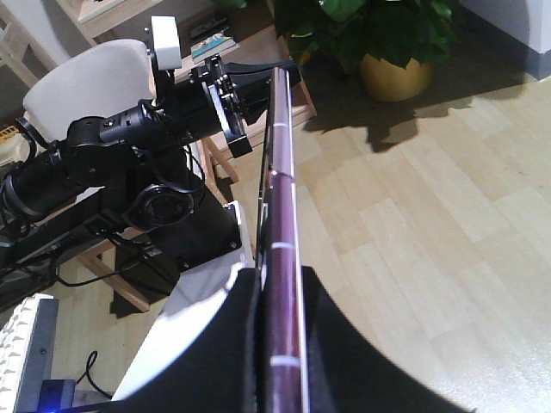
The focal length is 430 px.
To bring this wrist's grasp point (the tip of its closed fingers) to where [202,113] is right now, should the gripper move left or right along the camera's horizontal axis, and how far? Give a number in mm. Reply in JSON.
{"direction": "left", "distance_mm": 74}

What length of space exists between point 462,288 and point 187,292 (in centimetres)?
91.3

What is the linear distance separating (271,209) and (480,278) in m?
1.272

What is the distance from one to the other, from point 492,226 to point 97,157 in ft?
3.994

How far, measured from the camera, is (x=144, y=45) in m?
1.412

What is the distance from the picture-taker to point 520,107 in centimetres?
155.9

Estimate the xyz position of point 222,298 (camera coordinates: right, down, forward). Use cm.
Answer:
(-6.9, 13.6, 54.6)

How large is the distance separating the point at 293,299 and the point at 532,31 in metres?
1.772

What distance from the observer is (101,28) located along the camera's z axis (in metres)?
1.488

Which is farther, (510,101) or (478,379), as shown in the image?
(510,101)

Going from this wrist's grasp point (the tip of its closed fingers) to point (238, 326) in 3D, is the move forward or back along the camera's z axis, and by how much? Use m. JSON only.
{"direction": "back", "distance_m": 0.037}

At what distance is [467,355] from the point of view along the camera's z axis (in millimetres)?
1112

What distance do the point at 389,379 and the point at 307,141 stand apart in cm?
182.1

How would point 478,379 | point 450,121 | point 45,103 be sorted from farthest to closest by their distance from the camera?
point 450,121 > point 45,103 > point 478,379

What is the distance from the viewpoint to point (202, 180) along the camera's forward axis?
0.501 metres

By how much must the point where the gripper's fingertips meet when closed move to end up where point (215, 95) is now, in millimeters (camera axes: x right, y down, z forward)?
(-58, -121, 285)

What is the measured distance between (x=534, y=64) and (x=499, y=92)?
0.471 feet

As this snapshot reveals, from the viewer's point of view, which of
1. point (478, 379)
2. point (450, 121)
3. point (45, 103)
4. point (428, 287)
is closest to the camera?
point (478, 379)

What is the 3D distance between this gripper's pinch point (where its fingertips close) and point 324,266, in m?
1.346

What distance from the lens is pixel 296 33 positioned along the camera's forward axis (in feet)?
4.650

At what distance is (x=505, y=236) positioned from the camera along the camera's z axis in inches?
50.17

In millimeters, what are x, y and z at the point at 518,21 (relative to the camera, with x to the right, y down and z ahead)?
(867, -614, 1559)

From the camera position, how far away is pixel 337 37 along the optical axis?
146.1 centimetres

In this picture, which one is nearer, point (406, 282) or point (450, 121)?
point (406, 282)

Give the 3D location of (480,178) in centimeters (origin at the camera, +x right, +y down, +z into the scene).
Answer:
(67.2, -4.3, 143.0)

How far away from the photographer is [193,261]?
1.937ft

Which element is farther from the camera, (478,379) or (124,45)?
(124,45)
